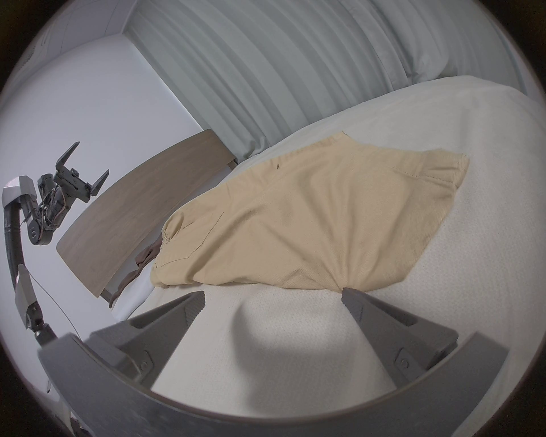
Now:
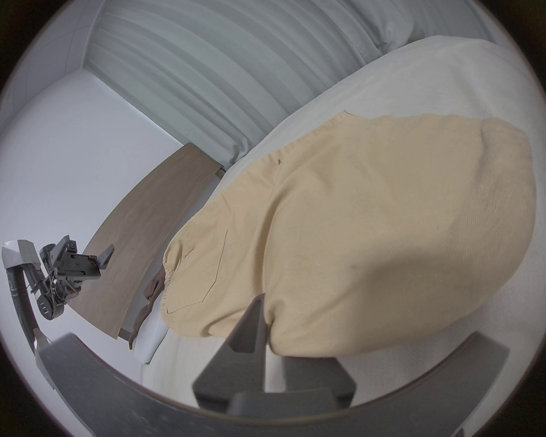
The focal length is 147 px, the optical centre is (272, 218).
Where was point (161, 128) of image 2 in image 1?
[185, 109]
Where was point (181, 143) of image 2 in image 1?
[202, 128]
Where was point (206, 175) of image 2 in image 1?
[219, 164]
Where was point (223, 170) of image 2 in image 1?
[236, 162]
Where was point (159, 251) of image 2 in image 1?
[158, 224]
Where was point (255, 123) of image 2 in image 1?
[276, 124]
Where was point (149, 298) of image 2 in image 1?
[139, 264]
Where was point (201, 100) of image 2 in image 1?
[229, 92]
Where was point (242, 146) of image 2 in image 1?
[258, 143]
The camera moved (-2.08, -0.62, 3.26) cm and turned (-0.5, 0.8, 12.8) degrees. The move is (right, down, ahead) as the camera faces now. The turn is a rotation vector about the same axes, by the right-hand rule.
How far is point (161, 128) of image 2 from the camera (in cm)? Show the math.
Same point in image 1: (185, 109)
Lens distortion: too large to triangulate
Estimated depth ≈ 103.8 cm
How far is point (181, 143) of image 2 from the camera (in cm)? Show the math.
Same point in image 1: (202, 128)
Lens distortion: too large to triangulate
Estimated depth ≈ 115.1 cm
